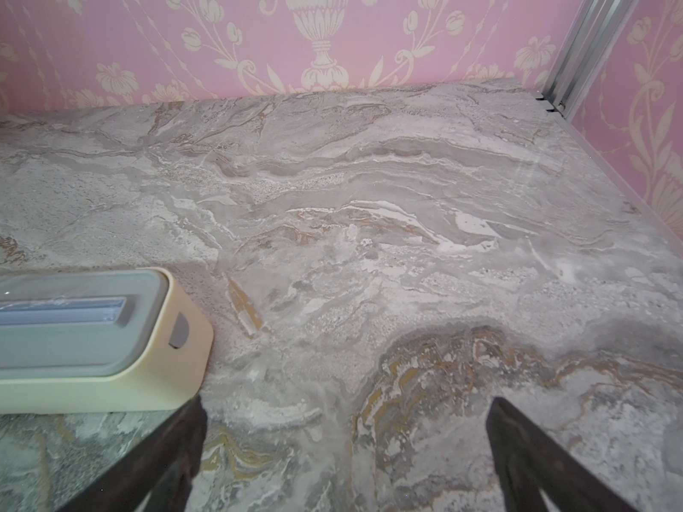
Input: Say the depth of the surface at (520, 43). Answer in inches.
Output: I'd estimate 14 in.
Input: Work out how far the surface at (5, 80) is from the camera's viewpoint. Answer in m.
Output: Its depth is about 0.38 m.
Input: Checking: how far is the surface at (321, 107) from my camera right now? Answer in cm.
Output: Its depth is about 36 cm.
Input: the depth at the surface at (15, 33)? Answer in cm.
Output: Roughly 34 cm.
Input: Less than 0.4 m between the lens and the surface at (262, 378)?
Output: Yes.
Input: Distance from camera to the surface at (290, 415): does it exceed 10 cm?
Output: Yes.
